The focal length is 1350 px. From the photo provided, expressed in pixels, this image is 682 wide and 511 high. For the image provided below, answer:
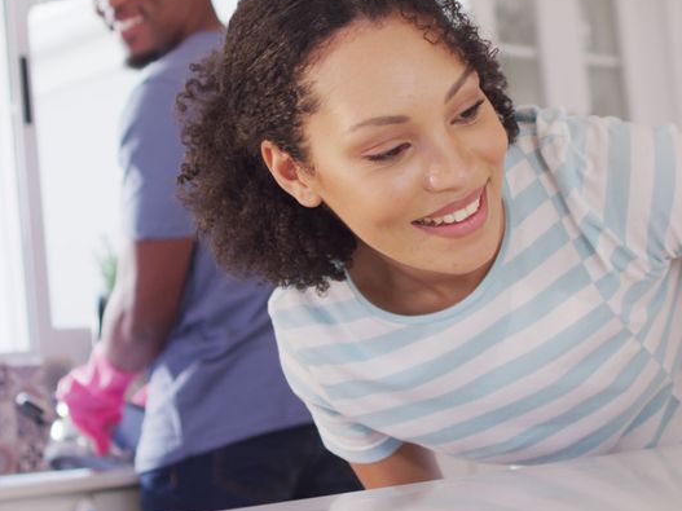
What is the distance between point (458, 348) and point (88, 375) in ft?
4.53

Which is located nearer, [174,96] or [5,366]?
[174,96]

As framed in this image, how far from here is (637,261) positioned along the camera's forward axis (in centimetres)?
125

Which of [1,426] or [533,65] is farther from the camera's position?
[533,65]

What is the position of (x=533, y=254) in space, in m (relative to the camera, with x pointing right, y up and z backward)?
(0.18, 0.00, -1.26)

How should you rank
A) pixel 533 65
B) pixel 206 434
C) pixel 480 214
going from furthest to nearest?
pixel 533 65
pixel 206 434
pixel 480 214

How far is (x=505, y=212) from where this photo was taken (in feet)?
4.22

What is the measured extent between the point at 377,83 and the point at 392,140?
51mm

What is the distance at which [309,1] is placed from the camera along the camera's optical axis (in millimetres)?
1182

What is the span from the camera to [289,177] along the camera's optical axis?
4.26 ft

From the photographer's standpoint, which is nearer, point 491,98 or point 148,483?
point 491,98

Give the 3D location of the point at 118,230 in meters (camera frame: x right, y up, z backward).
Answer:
(-0.54, 0.06, -3.32)

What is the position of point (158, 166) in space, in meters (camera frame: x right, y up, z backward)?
(-0.28, 0.14, -2.07)

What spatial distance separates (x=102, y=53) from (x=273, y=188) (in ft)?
7.27

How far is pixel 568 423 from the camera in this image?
1276mm

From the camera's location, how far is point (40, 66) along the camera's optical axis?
3.43 metres

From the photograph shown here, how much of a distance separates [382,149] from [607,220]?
0.75ft

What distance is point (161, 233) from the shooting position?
6.88ft

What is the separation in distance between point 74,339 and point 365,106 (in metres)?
2.11

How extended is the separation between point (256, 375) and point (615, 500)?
4.74 feet

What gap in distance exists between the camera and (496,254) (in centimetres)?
127

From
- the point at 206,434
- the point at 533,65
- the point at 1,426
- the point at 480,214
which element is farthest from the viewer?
the point at 533,65

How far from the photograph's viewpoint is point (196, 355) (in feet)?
6.93
